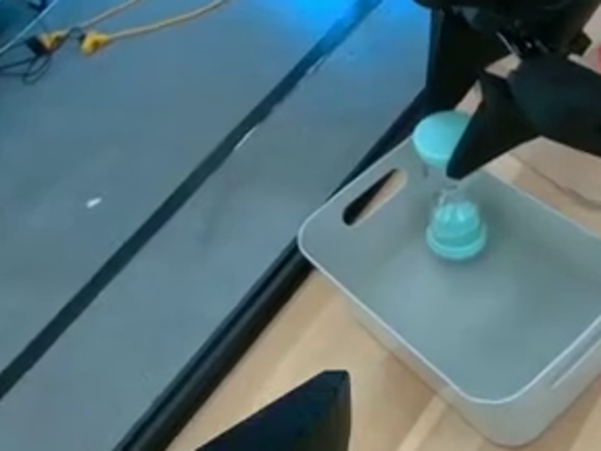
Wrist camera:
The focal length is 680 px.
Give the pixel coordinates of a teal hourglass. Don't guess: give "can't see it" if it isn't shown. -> (451,197)
